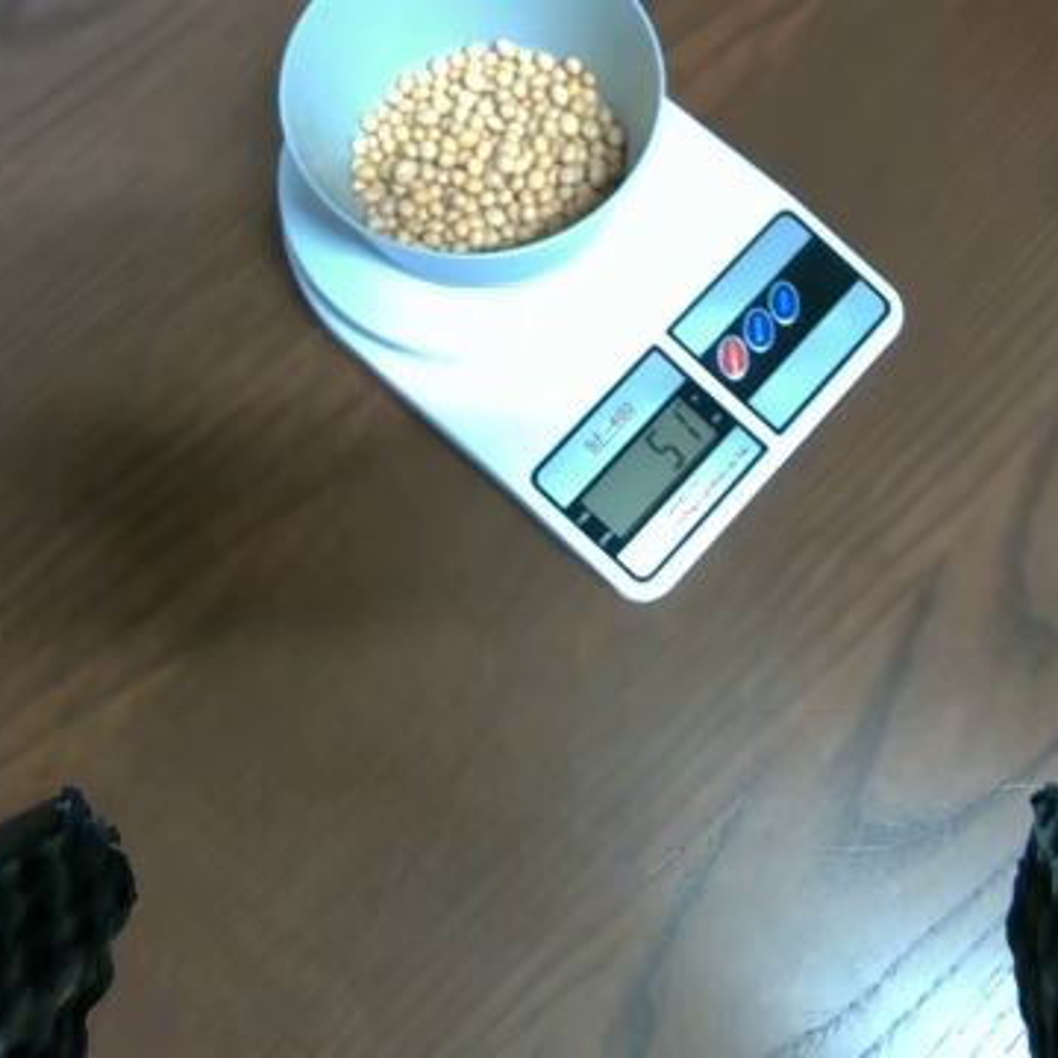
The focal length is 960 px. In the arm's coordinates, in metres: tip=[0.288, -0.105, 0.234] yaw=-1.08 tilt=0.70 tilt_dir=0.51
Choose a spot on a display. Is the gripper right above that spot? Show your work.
Display: pixel (674, 442)
Where the gripper would land: (580, 799)
Offset right in the image ≈ 0.033 m
Offset up in the image ≈ 0.123 m
Image right, in the arm's axes = (cos(yaw), sin(yaw)) = (cos(-1.08), sin(-1.08)) = (0.471, -0.882)
Image up, in the arm's axes = (-sin(yaw), cos(yaw)) = (0.882, 0.471)
Move = offset right × image right + offset up × image up = 0.033 × (0.471, -0.882) + 0.123 × (0.882, 0.471) = (0.124, 0.029) m
New position = tip + move = (0.288, -0.105) + (0.124, 0.029) = (0.412, -0.076) m
Length of the move = √(0.124² + 0.029²) = 0.127 m
Lined up (within 0.02 m)? 0.127 ≥ 0.02, so no
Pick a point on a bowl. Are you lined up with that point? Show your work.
Bowl: pixel (342, 60)
Where the gripper would land: (580, 799)
Offset right in the image ≈ -0.081 m
Offset up in the image ≈ 0.238 m
Image right, in the arm's axes = (cos(yaw), sin(yaw)) = (cos(-1.08), sin(-1.08)) = (0.471, -0.882)
Image up, in the arm's axes = (-sin(yaw), cos(yaw)) = (0.882, 0.471)
Move = offset right × image right + offset up × image up = -0.081 × (0.471, -0.882) + 0.238 × (0.882, 0.471) = (0.172, 0.184) m
New position = tip + move = (0.288, -0.105) + (0.172, 0.184) = (0.460, 0.079) m
Length of the move = √(0.172² + 0.184²) = 0.252 m
Lined up (within 0.02 m)? 0.252 ≥ 0.02, so no
